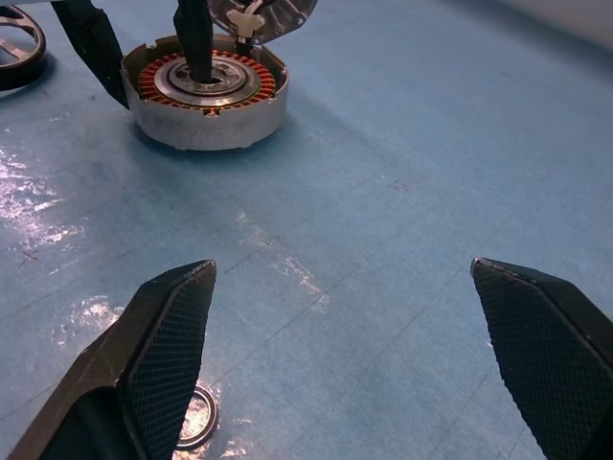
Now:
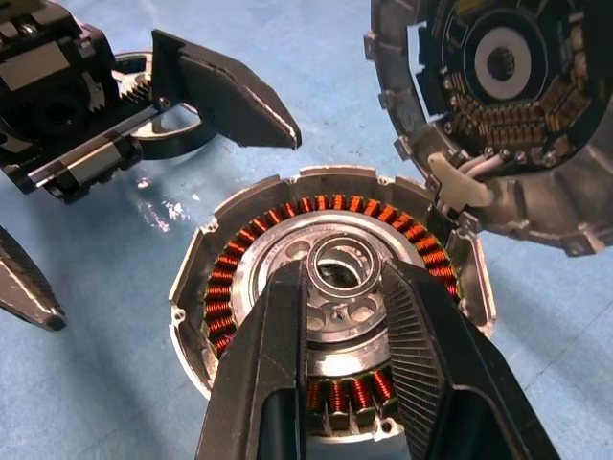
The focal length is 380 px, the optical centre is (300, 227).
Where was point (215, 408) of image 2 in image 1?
on the gripper
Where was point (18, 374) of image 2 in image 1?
out of view
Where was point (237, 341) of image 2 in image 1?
on the gripper
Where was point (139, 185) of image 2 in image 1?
out of view
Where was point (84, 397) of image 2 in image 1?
out of view
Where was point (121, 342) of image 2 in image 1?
out of view
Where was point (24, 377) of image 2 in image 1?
out of view
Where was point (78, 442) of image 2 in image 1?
out of view
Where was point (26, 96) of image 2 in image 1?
out of view
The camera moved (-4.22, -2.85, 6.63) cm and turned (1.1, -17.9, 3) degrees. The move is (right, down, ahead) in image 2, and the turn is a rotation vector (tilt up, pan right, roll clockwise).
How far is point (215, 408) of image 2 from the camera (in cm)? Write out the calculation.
Match in image 1: it moves with the camera, so can't triangulate
Depth ≈ 5.8 cm
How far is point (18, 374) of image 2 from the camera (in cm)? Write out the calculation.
Match in image 1: out of view, so can't triangulate
Depth ≈ 14.3 cm
